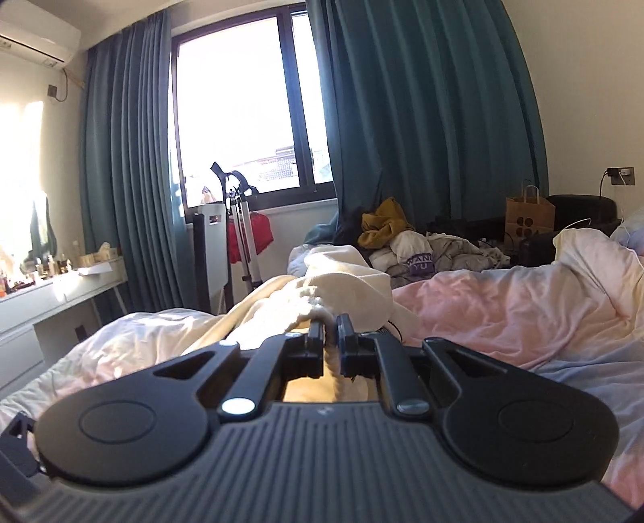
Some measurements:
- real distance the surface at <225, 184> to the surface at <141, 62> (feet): 4.4
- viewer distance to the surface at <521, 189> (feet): 5.2
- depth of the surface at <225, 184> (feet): 4.7
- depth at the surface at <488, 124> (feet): 5.1
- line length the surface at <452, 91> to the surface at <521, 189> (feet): 2.5
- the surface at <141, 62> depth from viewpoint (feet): 5.1
